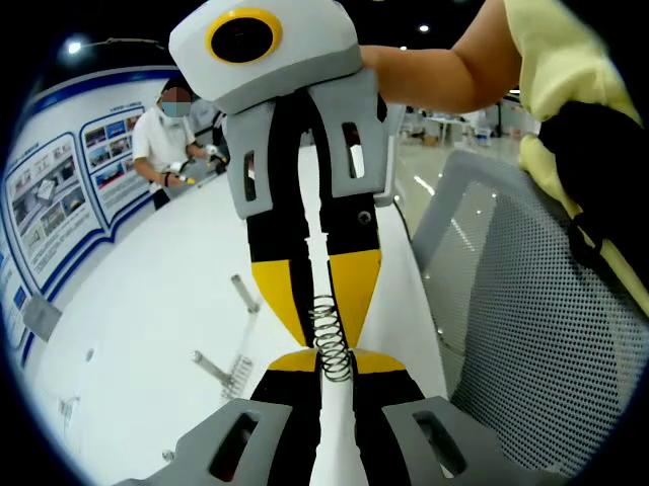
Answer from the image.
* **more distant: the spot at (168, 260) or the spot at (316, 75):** spot at (168, 260)
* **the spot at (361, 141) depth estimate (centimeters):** 8.0
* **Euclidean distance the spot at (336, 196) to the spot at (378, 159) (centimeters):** 2.3
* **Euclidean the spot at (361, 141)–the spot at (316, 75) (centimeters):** 3.8
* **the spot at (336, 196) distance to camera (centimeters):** 8.3
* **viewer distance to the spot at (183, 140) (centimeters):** 100.3
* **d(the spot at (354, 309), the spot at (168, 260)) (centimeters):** 51.3
